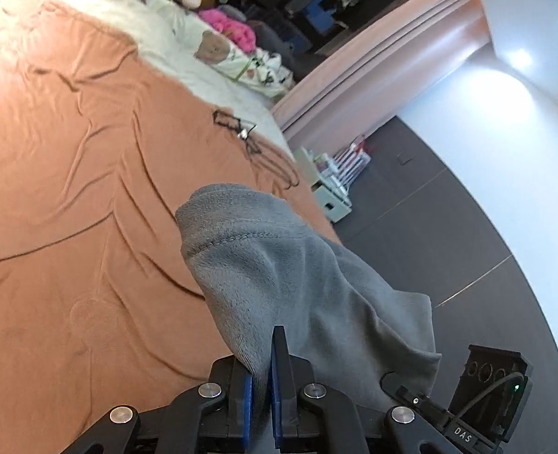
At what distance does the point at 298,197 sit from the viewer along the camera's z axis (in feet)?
3.120

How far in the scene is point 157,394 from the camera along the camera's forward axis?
24.8 centimetres

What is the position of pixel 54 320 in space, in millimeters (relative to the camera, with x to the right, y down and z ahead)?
(-223, 87, 208)

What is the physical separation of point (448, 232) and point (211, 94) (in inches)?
58.62

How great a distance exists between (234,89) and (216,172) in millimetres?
937

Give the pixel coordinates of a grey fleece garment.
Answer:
(280, 281)

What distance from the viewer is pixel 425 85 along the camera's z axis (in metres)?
1.737

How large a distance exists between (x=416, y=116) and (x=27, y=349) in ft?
7.655

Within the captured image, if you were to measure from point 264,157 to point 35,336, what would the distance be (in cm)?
90.2

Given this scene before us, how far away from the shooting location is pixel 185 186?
52.9 centimetres

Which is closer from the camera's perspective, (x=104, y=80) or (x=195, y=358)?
(x=195, y=358)

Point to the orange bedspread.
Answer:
[25, 179]

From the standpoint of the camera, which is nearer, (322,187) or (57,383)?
(57,383)

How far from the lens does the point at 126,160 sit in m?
0.446

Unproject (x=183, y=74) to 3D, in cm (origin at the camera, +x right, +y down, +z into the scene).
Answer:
(-35.0, -59.9, 94.5)

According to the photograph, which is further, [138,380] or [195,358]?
[195,358]

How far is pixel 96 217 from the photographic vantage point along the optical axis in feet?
1.089

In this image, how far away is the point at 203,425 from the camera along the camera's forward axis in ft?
0.196

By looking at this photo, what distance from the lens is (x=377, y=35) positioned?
4.551ft
